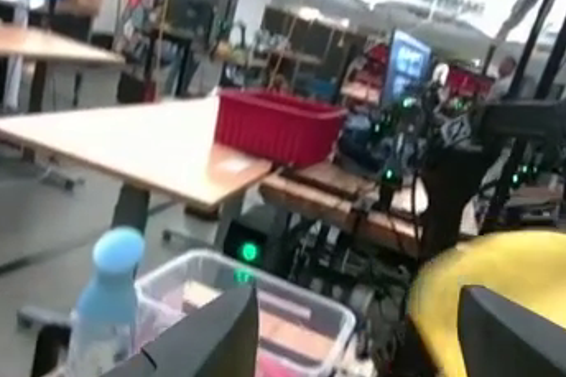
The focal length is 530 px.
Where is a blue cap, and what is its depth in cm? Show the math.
Position in the image: (120, 246)
Endpoints: (94, 251), (143, 251)
Size in pixels = 143 - 94 = 49 px
True size ≈ 4.5 cm
Depth = focal length · true size / size in pixels = 530 · 4.5 / 49 = 48.7 cm
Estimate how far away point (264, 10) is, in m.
5.356
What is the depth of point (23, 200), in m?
3.237
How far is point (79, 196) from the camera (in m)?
3.529
